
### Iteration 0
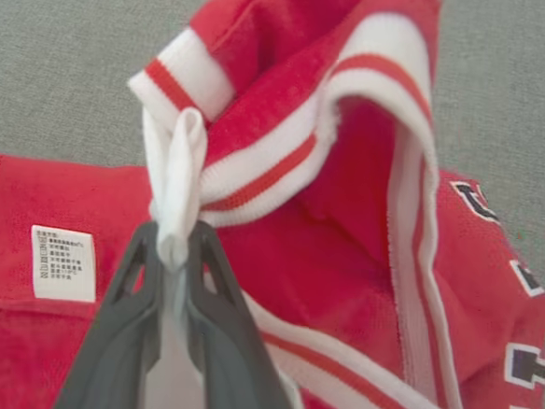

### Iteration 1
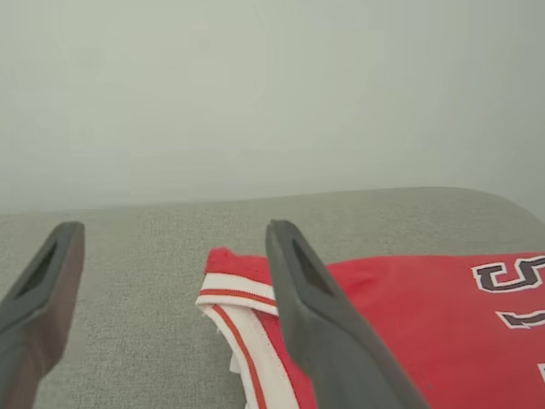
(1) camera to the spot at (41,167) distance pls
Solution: 568 mm.
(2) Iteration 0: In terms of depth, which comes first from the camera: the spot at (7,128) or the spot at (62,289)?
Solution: The spot at (62,289), by the look of it.
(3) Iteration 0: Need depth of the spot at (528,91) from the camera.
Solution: Approximately 261 mm.
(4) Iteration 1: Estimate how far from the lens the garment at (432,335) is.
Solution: Depth: 233 mm.
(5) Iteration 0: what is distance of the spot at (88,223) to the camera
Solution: That's 203 mm.
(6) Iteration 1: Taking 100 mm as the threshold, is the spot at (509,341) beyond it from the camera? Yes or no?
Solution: yes
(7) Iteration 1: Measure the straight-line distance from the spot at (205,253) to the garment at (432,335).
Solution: Roughly 192 mm.
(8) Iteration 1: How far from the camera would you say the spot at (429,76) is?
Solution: Estimated at 589 mm.
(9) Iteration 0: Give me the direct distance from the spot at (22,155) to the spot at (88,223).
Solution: That's roughly 65 mm.
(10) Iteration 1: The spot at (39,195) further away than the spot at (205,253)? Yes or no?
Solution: yes
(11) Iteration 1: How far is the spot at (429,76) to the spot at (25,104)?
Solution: Approximately 498 mm.
